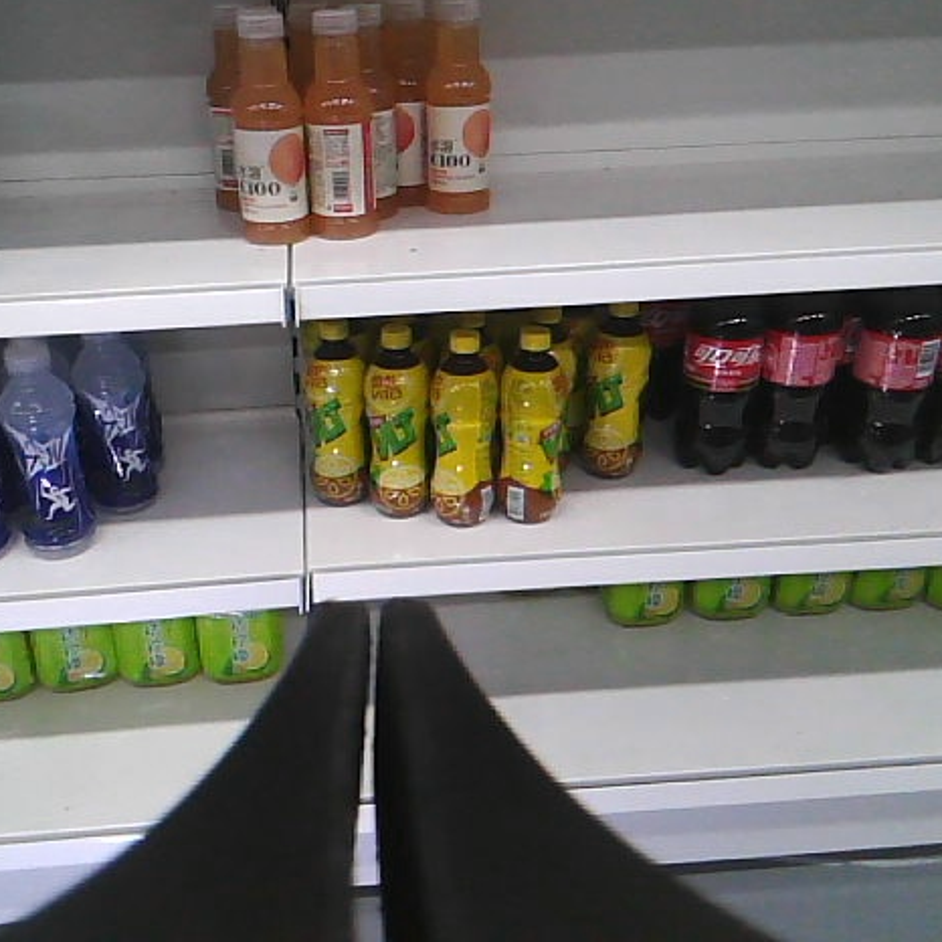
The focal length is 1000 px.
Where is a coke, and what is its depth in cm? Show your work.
Position in the image: (724, 340)
Endpoints: (684, 380), (752, 388)
Size in the image = √((752 − 684)² + (388 − 380)²) = 68 px
Real size ≈ 7.0 cm
Distance = focal length × real size / size in the image = 1000 × 7.0 / 68 = 102.9 cm
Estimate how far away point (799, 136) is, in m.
1.157
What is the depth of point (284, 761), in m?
0.082
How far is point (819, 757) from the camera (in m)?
1.080
